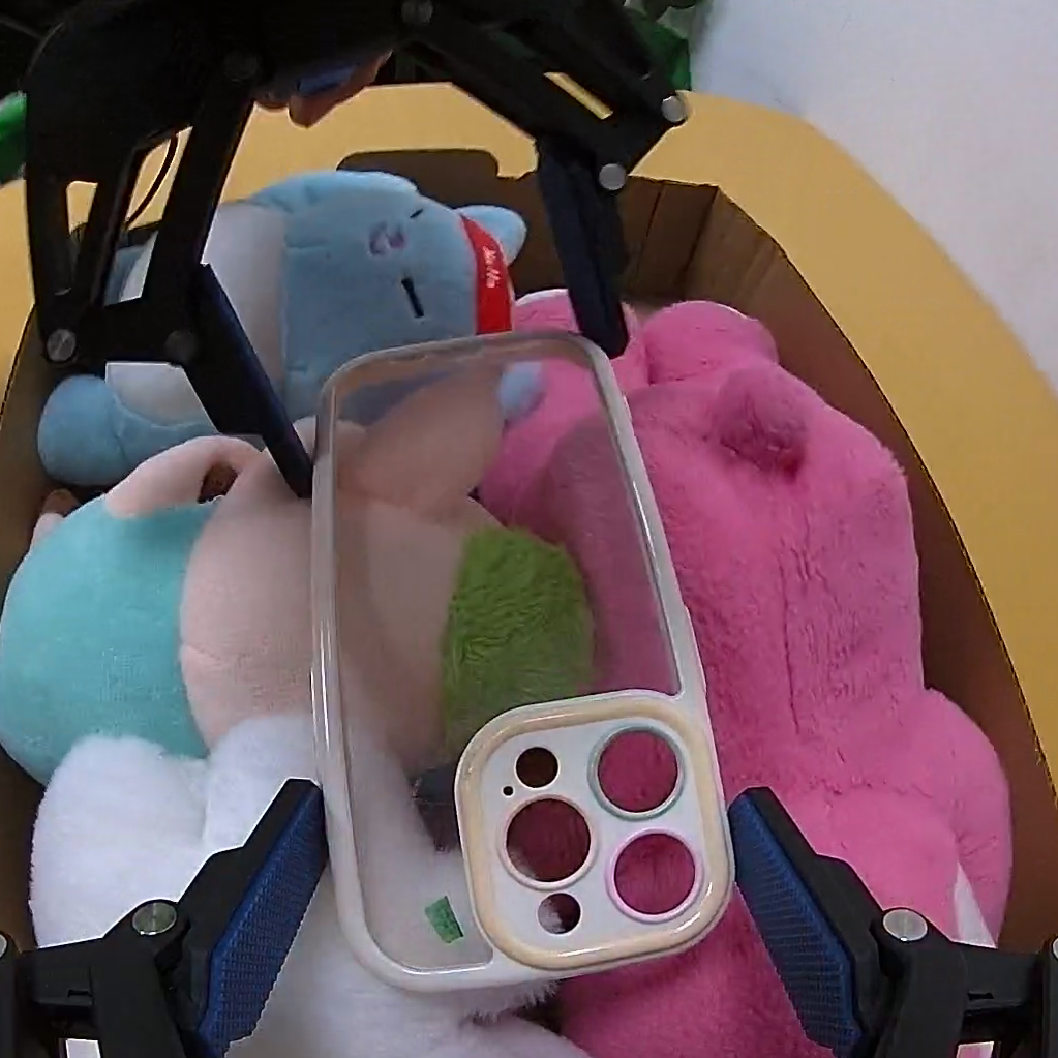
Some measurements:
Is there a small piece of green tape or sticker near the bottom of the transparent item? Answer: Yes, there is a small green piece.
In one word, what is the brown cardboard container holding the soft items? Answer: Box
How distant is the blue plush @ <369, 249> from the case @ <514, 653>? Report lengths in millimeters. Number only. Answer: 157
Estimate the distance from the camera to the pink plush @ <805, 632>. Report lengths in millimeters. Number only. Answer: 162
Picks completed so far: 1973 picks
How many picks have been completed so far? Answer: So far, 1973 picks have been completed.
Need the farther of the box @ <752, 238> and the blue plush @ <369, 249> from the camera. Answer: box
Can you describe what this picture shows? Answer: Black gripper jaws surround a clear phone case above a cardboard box full of colourful plush toys on a yellow surface.
